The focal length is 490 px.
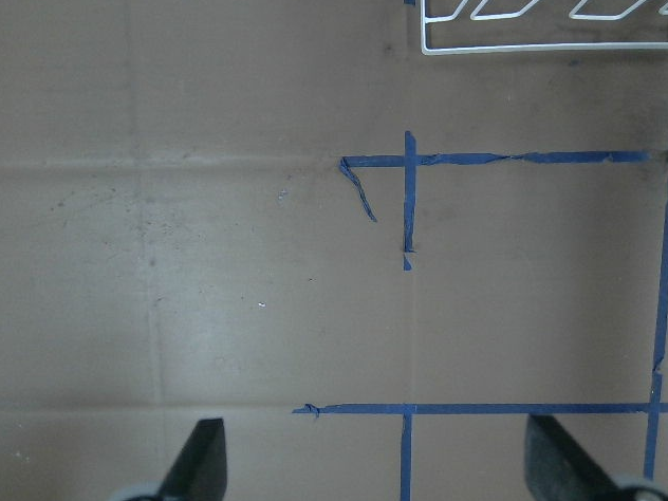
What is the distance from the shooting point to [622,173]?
44.5cm

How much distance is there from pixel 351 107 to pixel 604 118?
22.7 cm

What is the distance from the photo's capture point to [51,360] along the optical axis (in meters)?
0.492

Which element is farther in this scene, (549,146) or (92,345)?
(92,345)

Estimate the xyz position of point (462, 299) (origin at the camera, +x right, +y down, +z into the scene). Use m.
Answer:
(0.122, 0.047, 0.467)

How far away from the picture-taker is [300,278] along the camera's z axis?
0.470m

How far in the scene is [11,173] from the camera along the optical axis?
18.32 inches

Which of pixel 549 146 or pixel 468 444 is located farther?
pixel 468 444

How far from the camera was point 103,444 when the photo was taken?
504 mm

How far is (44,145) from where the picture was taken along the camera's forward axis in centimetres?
46.0

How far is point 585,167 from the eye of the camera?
44.5cm

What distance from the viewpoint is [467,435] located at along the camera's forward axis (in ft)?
1.598

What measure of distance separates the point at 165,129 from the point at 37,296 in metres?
0.209

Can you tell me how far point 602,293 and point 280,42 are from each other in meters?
0.377

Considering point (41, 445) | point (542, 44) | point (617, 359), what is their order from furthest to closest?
point (41, 445), point (617, 359), point (542, 44)

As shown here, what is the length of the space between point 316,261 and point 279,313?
0.063 m

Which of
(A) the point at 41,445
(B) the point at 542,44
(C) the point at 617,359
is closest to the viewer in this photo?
(B) the point at 542,44

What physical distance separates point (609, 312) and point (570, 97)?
0.203 m

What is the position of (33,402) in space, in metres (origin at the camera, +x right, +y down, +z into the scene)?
(-0.306, 0.155, 0.500)

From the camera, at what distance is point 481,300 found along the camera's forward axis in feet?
1.532

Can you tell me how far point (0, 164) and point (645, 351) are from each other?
0.639 meters

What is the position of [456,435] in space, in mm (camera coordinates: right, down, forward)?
(121, 184, 488)
